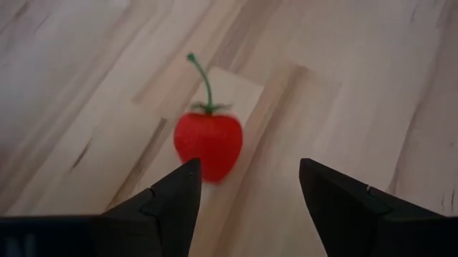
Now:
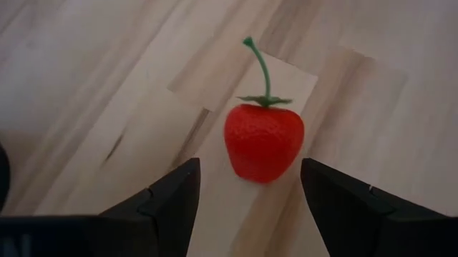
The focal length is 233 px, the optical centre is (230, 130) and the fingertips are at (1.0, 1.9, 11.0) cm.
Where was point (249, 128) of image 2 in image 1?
[195, 133]
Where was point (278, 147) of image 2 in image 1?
[221, 149]
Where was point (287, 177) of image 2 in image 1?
[236, 176]
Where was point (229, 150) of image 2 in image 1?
[179, 154]
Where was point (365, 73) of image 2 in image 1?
[305, 83]
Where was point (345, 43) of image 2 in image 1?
[288, 57]
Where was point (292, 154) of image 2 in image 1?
[232, 153]
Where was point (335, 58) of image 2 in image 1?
[279, 69]
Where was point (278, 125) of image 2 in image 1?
[219, 129]
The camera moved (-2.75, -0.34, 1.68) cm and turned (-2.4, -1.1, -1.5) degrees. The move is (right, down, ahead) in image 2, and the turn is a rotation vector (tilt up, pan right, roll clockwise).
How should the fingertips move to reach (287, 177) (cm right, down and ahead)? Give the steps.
Match in image 1: (236, 176)
Lens distortion: small
Without the rotation = (236, 176) rotated by (2.4, 1.1, 1.5) degrees = (239, 166)
Parallax in x = 239 - 287 = -48 px
Pixels from centre = 239 - 230 = 9 px
Depth = (focal length × move right - pixels from centre × move ahead) / parallax = (233 × (-2.75) - 9 × 1.68) / (-48) = (-640.75 - 15.12) / (-48) = -655.87 / (-48) = 13.7 cm
Right of the camera = (x - centre x) × depth / focal length = (287 - 230) × 13.7 / 233 = 3.4 cm
Down from the camera = (y - centre y) × depth / focal length = (177 - 130) × 13.7 / 233 = 2.8 cm
From the fingertips = (right, down, depth) - fingertips = (3.4, 2.8, 13.7) - (1.0, 1.9, 11.0) = (2.4, 0.9, 2.7) cm
Would closing now pinch that exact spot? no
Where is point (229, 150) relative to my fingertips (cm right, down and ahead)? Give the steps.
Match in image 1: (179, 154)
Lens distortion: small
Without the rotation = (179, 154) rotated by (2.4, 1.1, 1.5) degrees = (183, 143)
Parallax in x = 183 - 229 = -46 px
Pixels from centre = 183 - 230 = -47 px
Depth = (focal length × move right - pixels from centre × move ahead) / parallax = (233 × (-2.75) - (-47) × 1.68) / (-46) = (-640.75 - (-78.96)) / (-46) = -561.79 / (-46) = 12.2 cm
Right of the camera = (x - centre x) × depth / focal length = (229 - 230) × 12.2 / 233 = -0.1 cm
Down from the camera = (y - centre y) × depth / focal length = (150 - 130) × 12.2 / 233 = 1.0 cm
From the fingertips = (right, down, depth) - fingertips = (-0.1, 1.0, 12.2) - (1.0, 1.9, 11.0) = (-1.1, -0.9, 1.2) cm
Would closing now pinch that exact spot? maybe
